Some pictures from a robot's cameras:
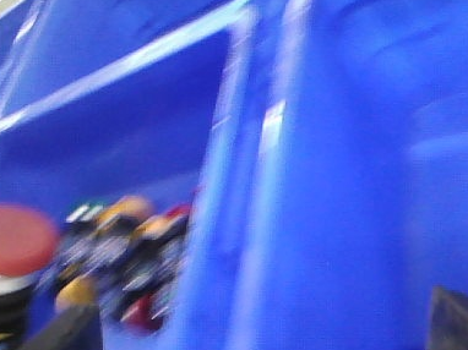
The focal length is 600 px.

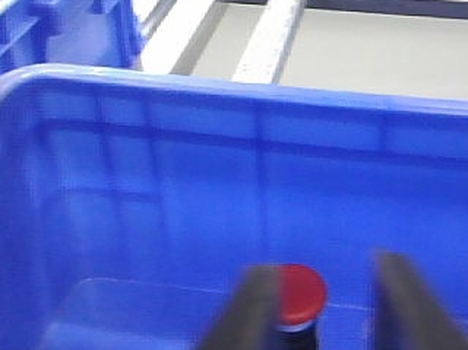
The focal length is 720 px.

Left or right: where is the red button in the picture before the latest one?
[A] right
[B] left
B

